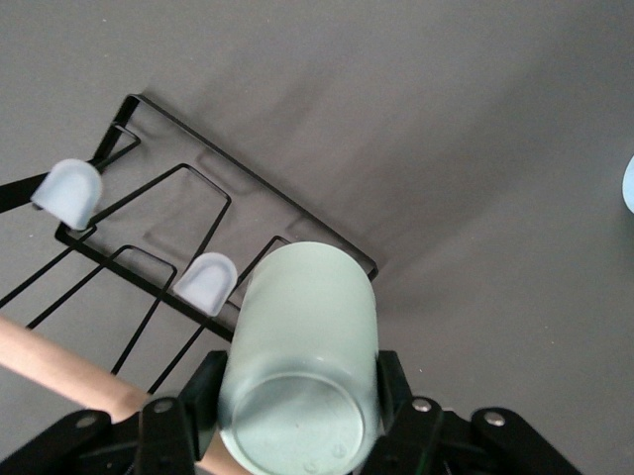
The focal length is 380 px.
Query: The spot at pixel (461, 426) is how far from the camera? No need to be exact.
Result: about 11 cm
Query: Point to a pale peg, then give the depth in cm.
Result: (205, 282), 15 cm
